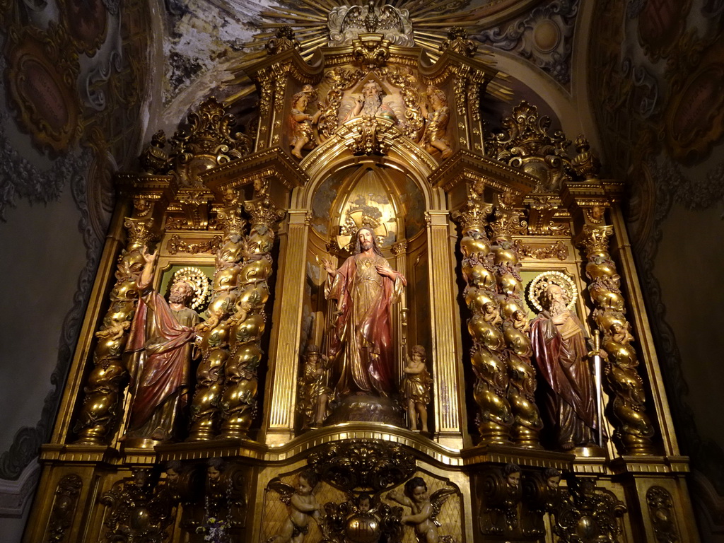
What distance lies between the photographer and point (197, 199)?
27.3 ft

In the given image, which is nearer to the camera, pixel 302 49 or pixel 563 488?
pixel 563 488

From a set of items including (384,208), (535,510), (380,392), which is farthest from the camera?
(384,208)

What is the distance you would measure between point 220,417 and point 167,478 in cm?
82

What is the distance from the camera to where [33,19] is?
645 cm

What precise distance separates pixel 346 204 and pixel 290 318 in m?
2.62

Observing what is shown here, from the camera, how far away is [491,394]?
6.28 m

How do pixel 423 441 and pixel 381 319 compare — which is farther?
pixel 381 319

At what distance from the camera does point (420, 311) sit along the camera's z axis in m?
7.62

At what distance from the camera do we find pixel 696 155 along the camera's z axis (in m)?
6.51

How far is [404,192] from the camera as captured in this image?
886cm

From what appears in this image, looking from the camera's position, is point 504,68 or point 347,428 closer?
point 347,428

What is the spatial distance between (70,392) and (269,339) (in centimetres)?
237

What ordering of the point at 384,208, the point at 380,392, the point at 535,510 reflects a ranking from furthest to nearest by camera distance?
the point at 384,208, the point at 380,392, the point at 535,510

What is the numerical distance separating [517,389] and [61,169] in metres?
5.99

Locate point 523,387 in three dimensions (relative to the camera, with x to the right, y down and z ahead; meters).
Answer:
(1.83, 1.31, 6.48)

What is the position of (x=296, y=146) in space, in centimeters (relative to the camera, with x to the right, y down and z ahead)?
(-99, -190, 866)

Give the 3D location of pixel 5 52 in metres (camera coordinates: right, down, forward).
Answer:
(-3.68, -2.26, 5.90)

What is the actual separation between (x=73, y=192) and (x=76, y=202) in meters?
0.13

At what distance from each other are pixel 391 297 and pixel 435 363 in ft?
3.68

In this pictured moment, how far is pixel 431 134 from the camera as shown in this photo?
8.88m

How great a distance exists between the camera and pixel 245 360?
6.40m

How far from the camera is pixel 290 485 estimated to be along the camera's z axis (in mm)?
5859
